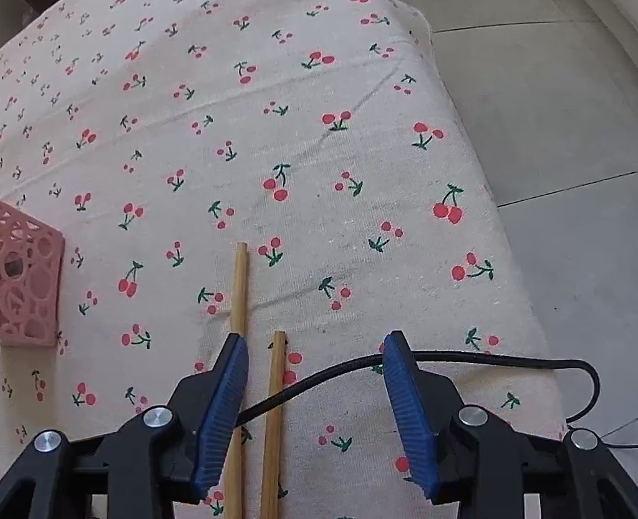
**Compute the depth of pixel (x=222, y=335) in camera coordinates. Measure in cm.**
About 15.9 centimetres.

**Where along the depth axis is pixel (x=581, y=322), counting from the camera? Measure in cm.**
About 36.5 centimetres.

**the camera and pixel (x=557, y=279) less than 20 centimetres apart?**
No.

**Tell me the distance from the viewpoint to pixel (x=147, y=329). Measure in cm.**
About 16.7 centimetres.

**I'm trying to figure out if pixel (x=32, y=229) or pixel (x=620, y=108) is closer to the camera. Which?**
Pixel (x=32, y=229).

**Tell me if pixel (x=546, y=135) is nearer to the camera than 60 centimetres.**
Yes.

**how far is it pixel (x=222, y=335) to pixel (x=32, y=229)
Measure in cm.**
About 12.3 centimetres.

